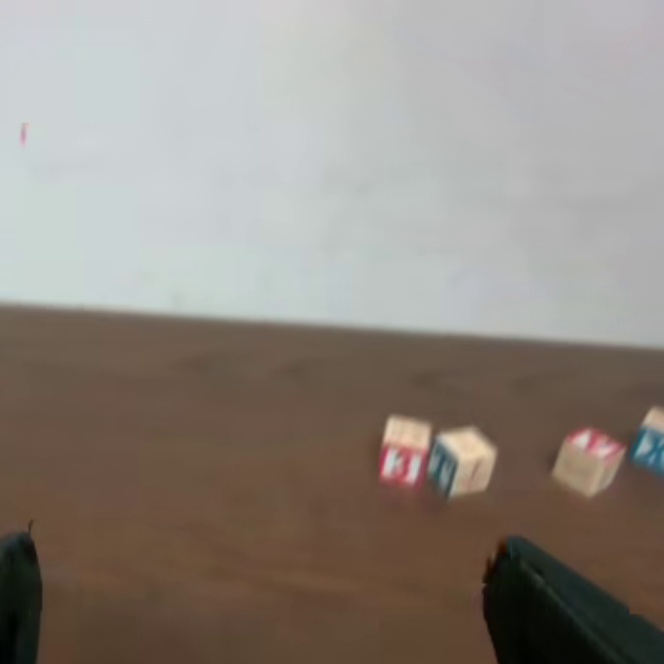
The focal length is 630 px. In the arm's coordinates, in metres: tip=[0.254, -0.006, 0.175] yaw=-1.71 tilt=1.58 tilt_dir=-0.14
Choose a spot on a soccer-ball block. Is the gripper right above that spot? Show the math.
Soccer-ball block: pixel (463, 451)
Going straight down, the gripper lands: below the picture
Gap right in the picture: about 0.142 m
Gap up in the picture: about 0.260 m
Picture right, in the arm's axes = (cos(yaw), sin(yaw)) = (cos(-1.71), sin(-1.71)) = (-0.139, -0.990)
Picture up, in the arm's axes = (-sin(yaw), cos(yaw)) = (0.990, -0.139)
Move = gap right * picture right + gap up * picture up = 0.142 * (-0.139, -0.990) + 0.260 * (0.990, -0.139) = (0.238, -0.177) m
New position = tip + move = (0.254, -0.006) + (0.238, -0.177) = (0.492, -0.183) m
Distance to move = sqrt(0.238^2 + (-0.177)^2) = 0.297 m
Lined up (within 0.02 m)? 0.297 >= 0.02, so no
